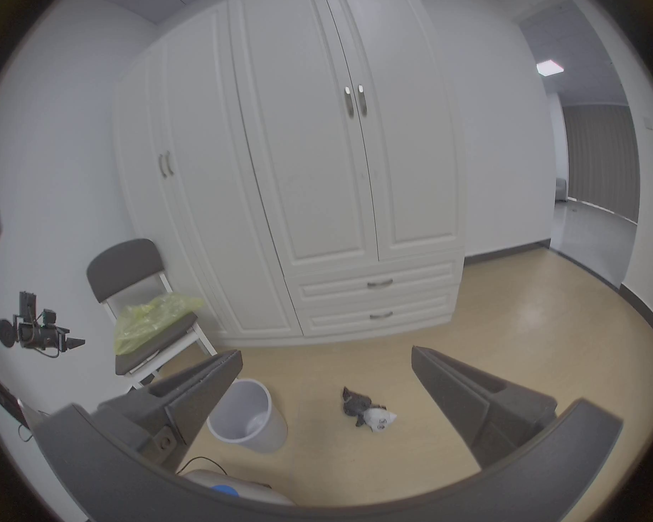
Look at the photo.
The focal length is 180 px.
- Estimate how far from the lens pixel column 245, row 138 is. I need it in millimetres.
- 548 millimetres
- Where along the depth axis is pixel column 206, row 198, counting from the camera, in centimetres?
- 63.7 centimetres
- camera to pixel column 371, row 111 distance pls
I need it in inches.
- 19.9 inches
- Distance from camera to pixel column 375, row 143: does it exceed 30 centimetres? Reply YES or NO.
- YES
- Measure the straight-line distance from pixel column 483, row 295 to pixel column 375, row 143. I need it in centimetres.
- 115.2 centimetres
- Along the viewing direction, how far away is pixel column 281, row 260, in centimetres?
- 74.1 centimetres
